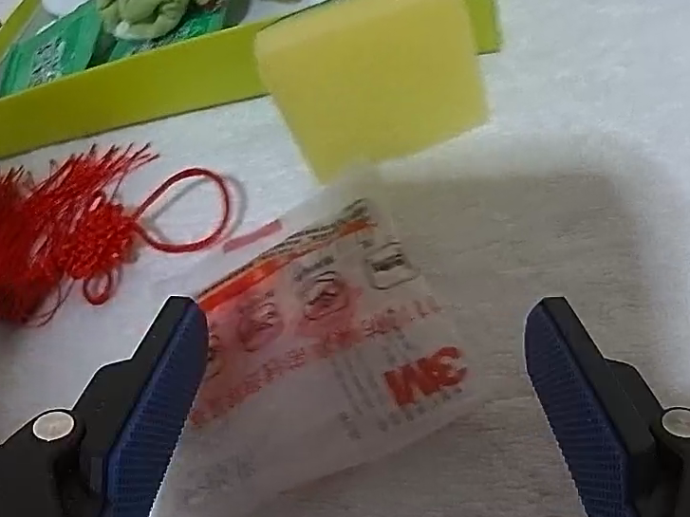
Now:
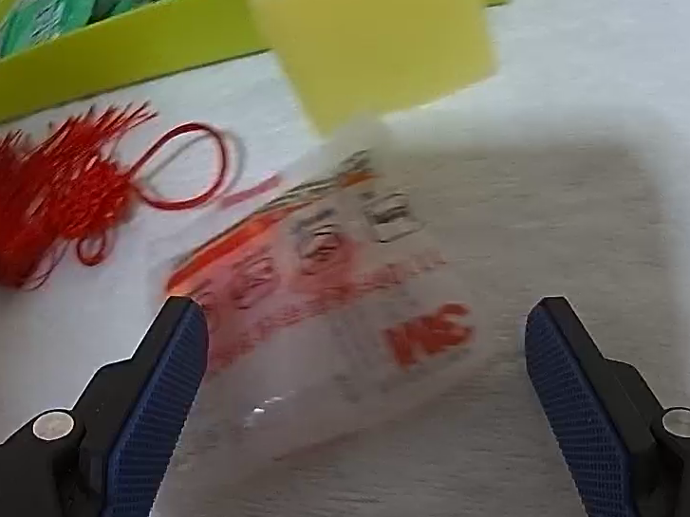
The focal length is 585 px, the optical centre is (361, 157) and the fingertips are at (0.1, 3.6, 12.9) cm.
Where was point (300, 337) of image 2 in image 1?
[305, 379]
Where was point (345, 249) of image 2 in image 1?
[345, 295]
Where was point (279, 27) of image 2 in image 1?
[281, 78]
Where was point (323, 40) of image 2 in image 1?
[323, 90]
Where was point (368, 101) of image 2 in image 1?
[366, 149]
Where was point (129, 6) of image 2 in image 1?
[129, 48]
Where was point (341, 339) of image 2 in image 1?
[343, 380]
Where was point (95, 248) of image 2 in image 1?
[100, 287]
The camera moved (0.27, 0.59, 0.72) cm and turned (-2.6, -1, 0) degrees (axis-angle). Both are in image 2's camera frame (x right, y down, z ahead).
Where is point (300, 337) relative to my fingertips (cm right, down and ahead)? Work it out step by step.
In image 1: (305, 379)
Lens distortion: small
With the camera's turn undone = (305, 379) rotated by (2.6, 1, 0) degrees = (316, 349)
Shift in x = 316 - 300 = 16 px
Pixels from centre = 316 - 361 = -45 px
Depth = (focal length · move right - pixels from centre · move ahead) / shift = (585 · 0.27 - (-45) · 0.72) / 16 = (157.95 - (-32.4)) / 16 = 190.35 / 16 = 11.9 cm
Right of the camera ≈ -1.3 cm
Down from the camera ≈ 3.8 cm
From the fingertips = (right, down, depth) - fingertips = (-1.3, 3.8, 11.9) - (0.1, 3.6, 12.9) = (-1.4, 0.2, -1.0) cm
Between the fingers? yes
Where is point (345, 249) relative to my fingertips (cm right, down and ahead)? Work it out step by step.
In image 1: (345, 295)
Lens distortion: too large to triangulate
Estimated depth ≈ 13.0 cm
Right of the camera = (x - centre x) · depth / focal length = (345 - 361) · 13.0 / 585 = -0.4 cm
Down from the camera = (y - centre y) · depth / focal length = (249 - 157) · 13.0 / 585 = 2.0 cm
From the fingertips = (right, down, depth) - fingertips = (-0.4, 2.0, 13.0) - (0.1, 3.6, 12.9) = (-0.5, -1.6, 0.1) cm
Between the fingers? maybe
